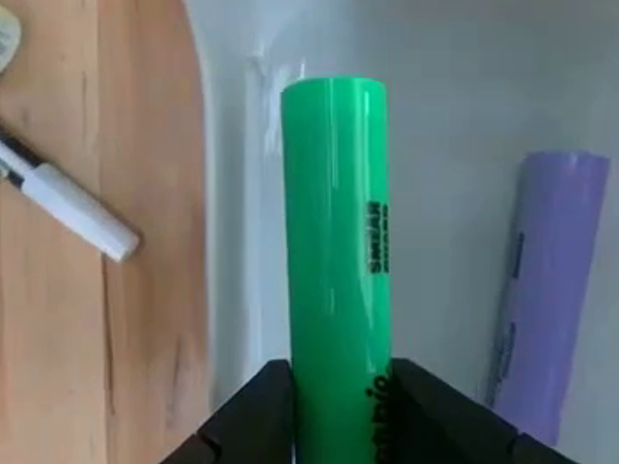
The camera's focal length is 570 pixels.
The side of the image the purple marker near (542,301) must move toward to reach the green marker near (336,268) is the left.
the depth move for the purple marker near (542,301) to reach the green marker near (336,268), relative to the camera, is closer
